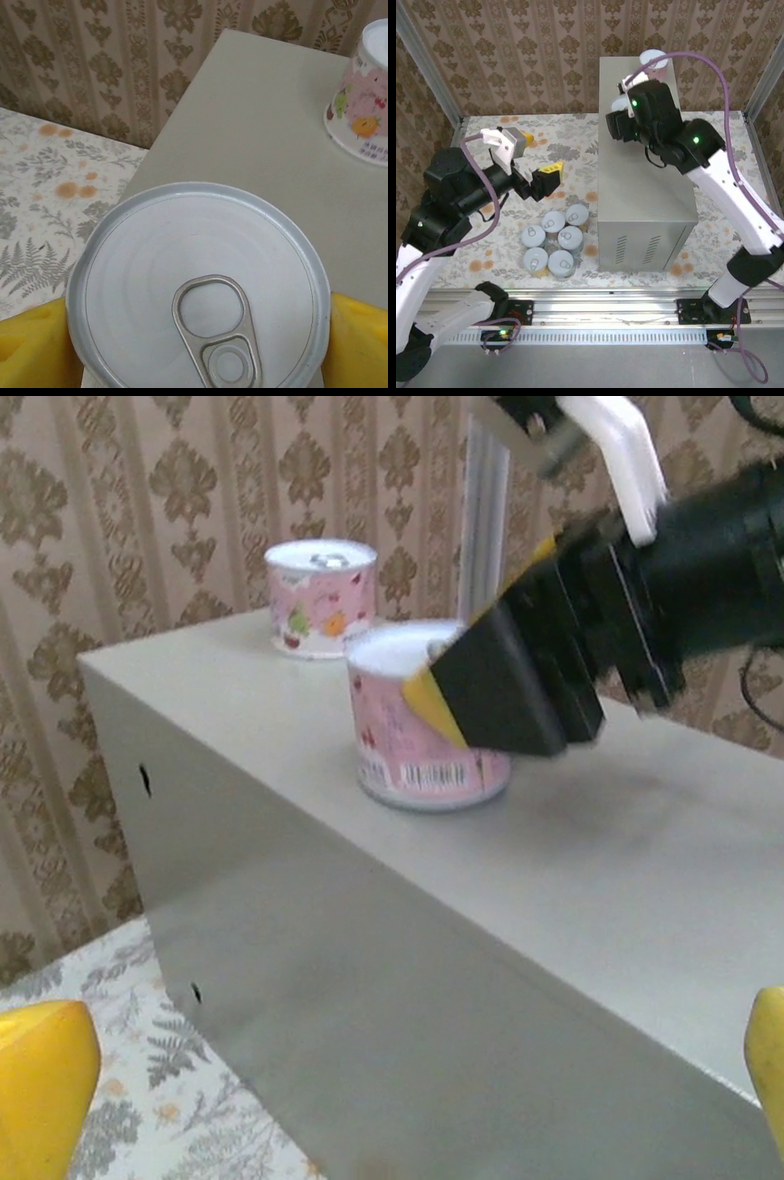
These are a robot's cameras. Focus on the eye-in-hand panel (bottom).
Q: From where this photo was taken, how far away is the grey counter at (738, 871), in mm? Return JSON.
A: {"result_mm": 263}
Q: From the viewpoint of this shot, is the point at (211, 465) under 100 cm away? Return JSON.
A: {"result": true}
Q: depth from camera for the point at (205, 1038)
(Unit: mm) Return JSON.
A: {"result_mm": 596}
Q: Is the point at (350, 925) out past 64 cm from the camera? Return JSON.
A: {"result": false}
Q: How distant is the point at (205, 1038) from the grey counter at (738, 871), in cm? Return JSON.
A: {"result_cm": 49.7}
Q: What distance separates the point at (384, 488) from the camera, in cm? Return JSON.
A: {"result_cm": 77.1}
